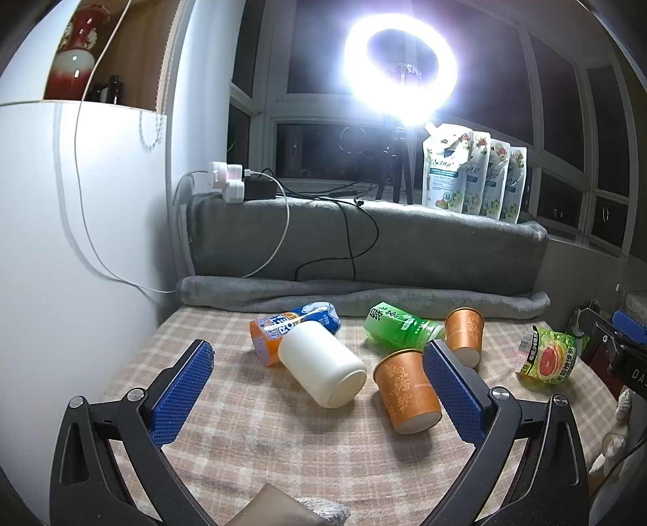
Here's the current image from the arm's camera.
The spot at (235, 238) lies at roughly 47 centimetres from the camera.
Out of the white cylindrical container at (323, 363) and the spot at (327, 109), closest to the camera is the white cylindrical container at (323, 363).
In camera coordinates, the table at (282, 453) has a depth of 20 centimetres.
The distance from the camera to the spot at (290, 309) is 45 centimetres.
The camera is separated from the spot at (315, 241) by 46 centimetres.
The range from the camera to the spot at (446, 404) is 8 centimetres.
